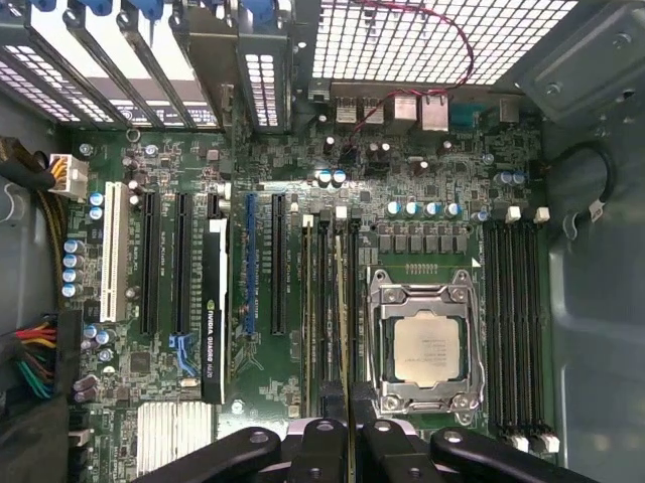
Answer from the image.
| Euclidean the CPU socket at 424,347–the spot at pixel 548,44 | 18.3 cm |
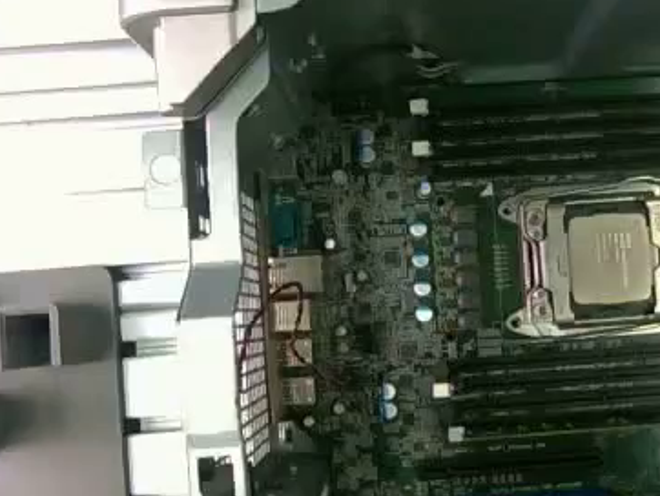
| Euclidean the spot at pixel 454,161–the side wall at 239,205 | 15.7 cm |
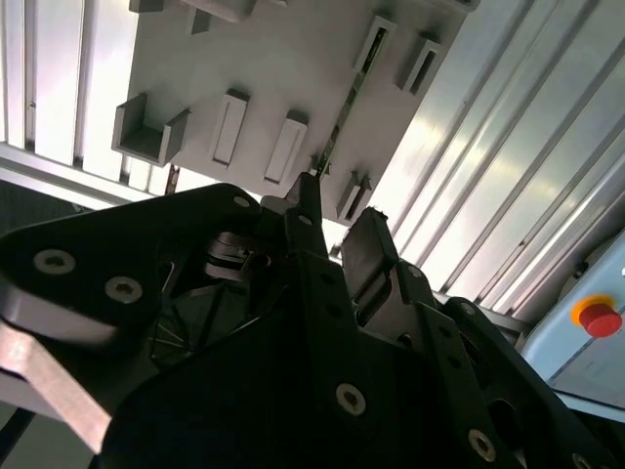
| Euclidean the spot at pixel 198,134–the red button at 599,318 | 36.7 cm |
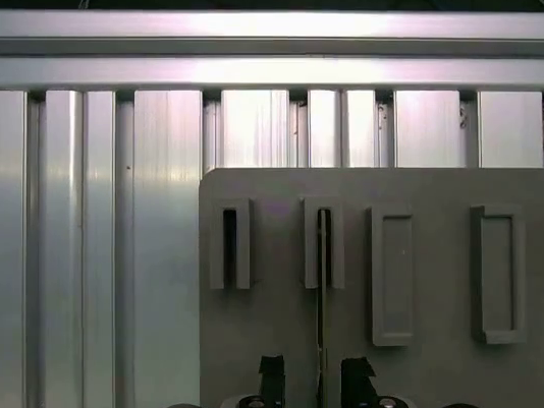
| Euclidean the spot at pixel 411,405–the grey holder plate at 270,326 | 7.7 cm |
